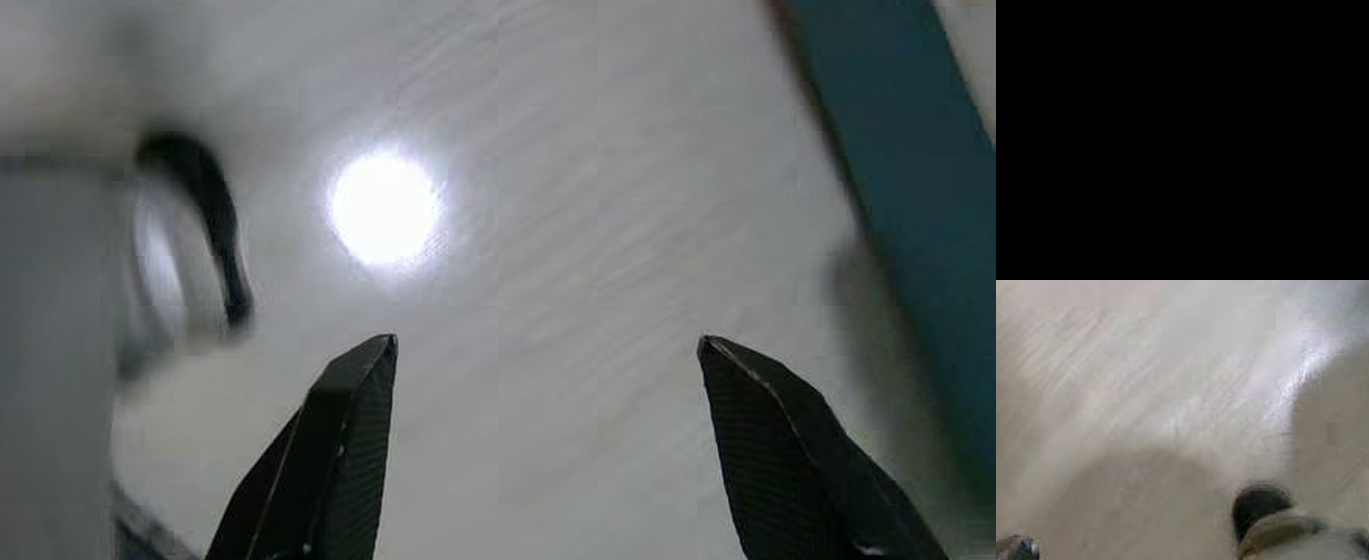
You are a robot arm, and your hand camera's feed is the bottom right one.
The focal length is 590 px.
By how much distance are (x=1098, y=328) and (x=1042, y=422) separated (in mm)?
116

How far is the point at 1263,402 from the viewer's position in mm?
609

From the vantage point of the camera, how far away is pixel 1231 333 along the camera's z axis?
60.0 cm

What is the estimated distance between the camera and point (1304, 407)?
0.610 m

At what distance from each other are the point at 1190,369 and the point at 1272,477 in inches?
5.57

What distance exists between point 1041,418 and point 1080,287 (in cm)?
14.1

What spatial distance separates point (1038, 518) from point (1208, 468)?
19.4 cm

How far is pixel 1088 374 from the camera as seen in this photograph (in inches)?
24.17

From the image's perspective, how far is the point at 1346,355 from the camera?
601 millimetres

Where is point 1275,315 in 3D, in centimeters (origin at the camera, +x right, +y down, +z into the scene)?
(9.2, -10.4, 59.8)

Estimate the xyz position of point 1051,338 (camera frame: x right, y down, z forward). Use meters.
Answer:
(-0.136, -0.084, 0.612)

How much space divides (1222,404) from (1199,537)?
145mm

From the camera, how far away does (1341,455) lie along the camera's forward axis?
60.8 centimetres

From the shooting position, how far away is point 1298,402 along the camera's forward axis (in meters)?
0.610

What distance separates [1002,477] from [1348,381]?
14.87 inches

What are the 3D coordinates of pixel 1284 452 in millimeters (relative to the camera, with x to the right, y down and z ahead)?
(107, 35, 613)

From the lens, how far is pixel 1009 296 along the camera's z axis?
613 mm

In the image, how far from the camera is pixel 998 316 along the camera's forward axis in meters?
0.614
